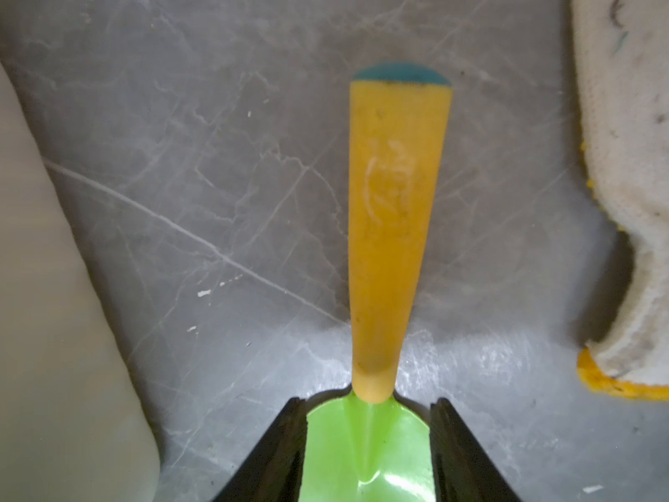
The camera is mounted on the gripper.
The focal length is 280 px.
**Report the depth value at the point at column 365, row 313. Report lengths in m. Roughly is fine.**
roughly 0.09 m

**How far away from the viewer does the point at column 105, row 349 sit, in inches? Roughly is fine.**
roughly 5 in

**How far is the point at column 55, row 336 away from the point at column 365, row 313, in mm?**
roughly 109 mm

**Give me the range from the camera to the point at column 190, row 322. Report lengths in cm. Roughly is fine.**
roughly 13 cm

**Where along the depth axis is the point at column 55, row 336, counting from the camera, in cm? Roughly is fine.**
roughly 11 cm

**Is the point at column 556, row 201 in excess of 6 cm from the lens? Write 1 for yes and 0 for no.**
1

